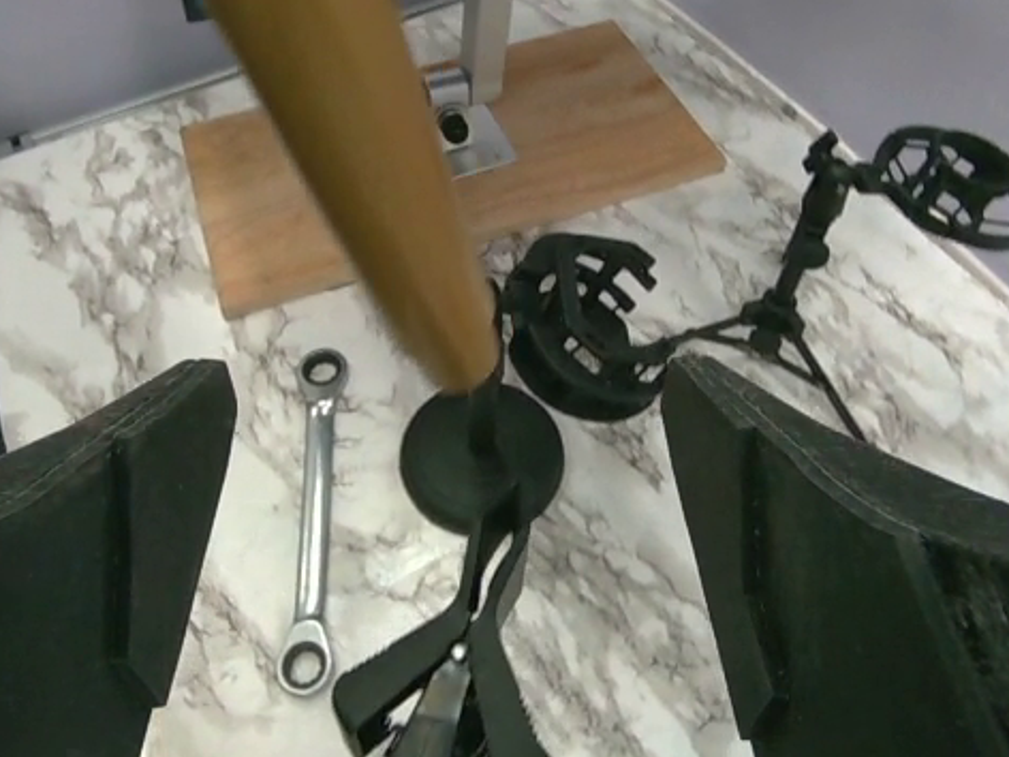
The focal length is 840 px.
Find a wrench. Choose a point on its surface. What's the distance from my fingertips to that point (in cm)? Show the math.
Where the fingertips would meet: at (448, 376), depth ≈ 14.9 cm
Wrench: at (308, 661), depth ≈ 49.0 cm
Forward = object depth - fingertip depth = 49.0 - 14.9 = 34.1 cm
Right of the fingertips ≈ -9.6 cm
Down from the fingertips ≈ 21.3 cm
Straight-line distance = √(forward² + right² + down²) = √(34.1² + (-9.6)² + 21.3²) = 41.3 cm
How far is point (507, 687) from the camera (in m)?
0.200
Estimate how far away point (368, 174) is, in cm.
17.5
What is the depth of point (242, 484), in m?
0.563
